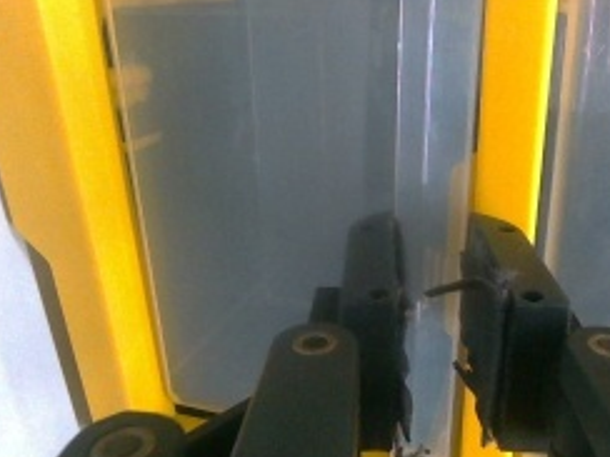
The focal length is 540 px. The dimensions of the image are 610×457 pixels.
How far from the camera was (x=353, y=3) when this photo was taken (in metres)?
0.086

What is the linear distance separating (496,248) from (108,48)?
3.71 inches

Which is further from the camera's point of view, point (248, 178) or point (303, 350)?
point (248, 178)

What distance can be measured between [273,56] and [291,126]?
0.012m

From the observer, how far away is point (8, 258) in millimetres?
141

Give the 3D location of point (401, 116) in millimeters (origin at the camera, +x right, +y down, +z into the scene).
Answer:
(15, -18, 85)

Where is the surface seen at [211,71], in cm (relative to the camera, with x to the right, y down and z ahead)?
(-1.9, -3.3, 11.7)

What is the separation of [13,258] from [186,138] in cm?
5.5

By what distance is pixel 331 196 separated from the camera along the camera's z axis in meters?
0.100

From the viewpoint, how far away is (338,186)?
0.324 feet

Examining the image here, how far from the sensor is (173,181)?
13.0cm

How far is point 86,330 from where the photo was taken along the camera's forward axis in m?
0.143

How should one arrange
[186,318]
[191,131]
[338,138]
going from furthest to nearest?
[186,318]
[191,131]
[338,138]

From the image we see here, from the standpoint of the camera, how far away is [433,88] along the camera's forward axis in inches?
3.71

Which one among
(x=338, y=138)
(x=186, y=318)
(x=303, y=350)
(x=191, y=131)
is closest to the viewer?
(x=303, y=350)

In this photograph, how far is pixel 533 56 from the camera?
88 mm

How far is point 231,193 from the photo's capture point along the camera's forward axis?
0.114 m

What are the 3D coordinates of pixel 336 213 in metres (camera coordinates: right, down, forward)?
(0.006, -0.003, 0.101)

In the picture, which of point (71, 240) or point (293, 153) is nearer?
point (293, 153)

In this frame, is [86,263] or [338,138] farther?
[86,263]

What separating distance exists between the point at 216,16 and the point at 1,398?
107 mm

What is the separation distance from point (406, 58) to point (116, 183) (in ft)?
0.248
